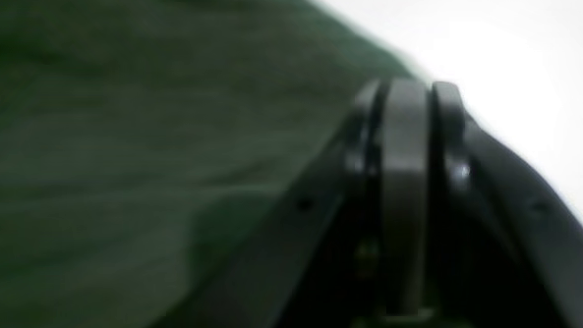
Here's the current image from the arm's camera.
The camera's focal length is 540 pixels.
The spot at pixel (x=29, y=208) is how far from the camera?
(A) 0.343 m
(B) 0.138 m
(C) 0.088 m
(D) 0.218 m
(B) 0.138 m
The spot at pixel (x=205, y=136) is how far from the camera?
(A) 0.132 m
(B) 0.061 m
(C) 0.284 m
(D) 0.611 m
(A) 0.132 m
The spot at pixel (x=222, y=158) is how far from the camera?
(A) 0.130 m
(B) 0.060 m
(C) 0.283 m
(A) 0.130 m
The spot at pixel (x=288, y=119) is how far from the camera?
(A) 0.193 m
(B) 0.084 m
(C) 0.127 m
(C) 0.127 m
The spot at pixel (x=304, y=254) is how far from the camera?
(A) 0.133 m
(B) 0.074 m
(B) 0.074 m
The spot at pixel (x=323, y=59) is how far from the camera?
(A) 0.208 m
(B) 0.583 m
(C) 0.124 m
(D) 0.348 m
(C) 0.124 m
